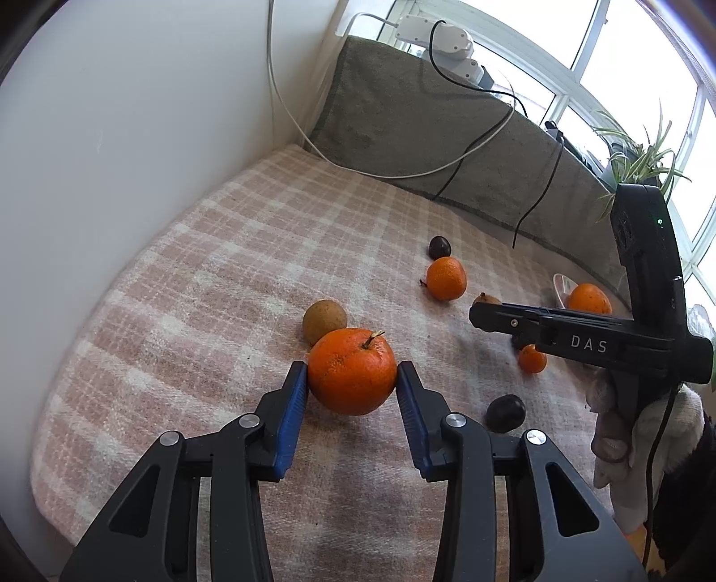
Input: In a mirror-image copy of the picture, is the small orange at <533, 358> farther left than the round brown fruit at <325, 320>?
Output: Yes.
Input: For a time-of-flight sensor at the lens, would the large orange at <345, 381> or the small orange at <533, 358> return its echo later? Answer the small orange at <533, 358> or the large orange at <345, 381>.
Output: The small orange.
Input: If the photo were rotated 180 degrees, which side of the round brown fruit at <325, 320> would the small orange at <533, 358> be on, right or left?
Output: Left.
